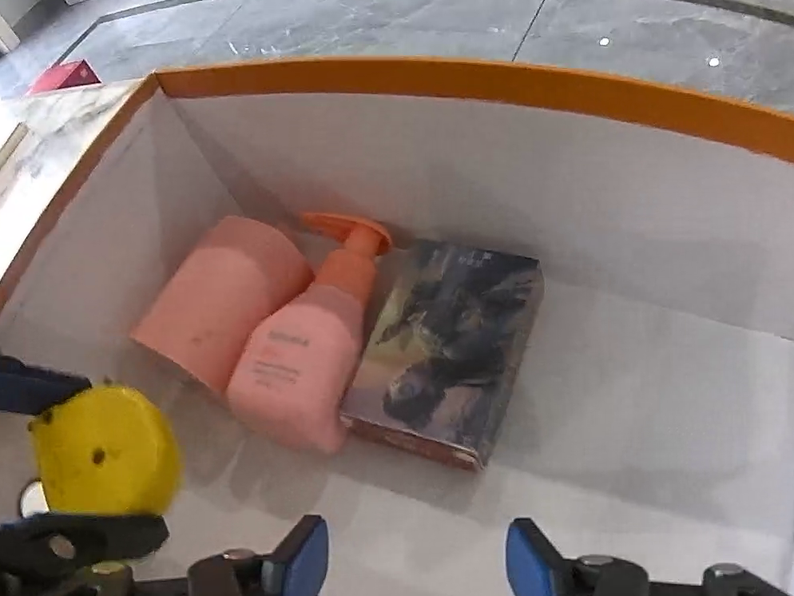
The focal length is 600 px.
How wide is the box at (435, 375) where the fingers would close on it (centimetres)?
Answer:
5.8 centimeters, roughly.
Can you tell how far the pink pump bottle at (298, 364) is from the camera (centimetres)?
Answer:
21.8 centimeters.
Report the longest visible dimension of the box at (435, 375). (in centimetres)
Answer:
Probably 8.6 centimeters.
